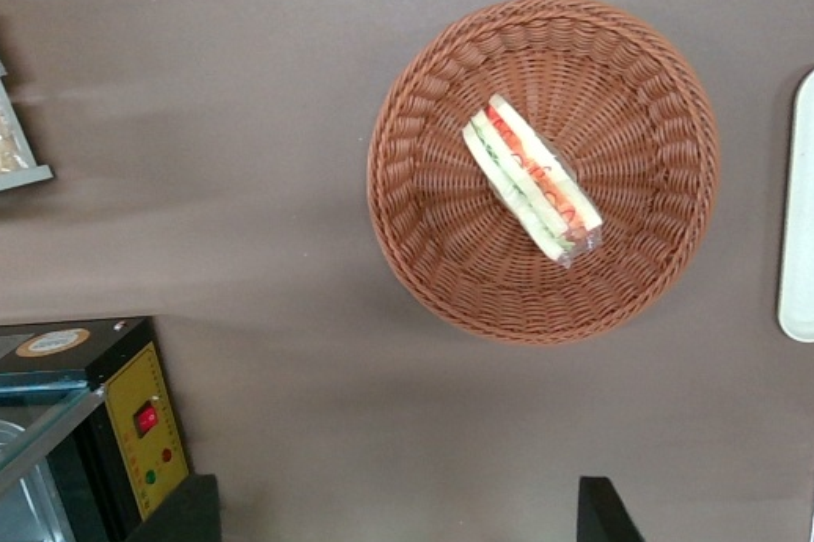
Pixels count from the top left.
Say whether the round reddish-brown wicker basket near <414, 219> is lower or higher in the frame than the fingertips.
higher

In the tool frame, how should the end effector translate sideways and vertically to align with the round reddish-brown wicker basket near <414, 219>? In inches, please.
0.7in to the left, 2.0in up

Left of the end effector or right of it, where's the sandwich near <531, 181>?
right

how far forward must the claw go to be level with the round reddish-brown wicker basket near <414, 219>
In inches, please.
16.0in

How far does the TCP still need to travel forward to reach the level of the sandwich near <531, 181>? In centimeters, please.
32.8cm

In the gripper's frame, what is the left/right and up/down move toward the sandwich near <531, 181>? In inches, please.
3.1in to the right, 3.3in up

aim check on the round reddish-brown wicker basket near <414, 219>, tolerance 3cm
nope

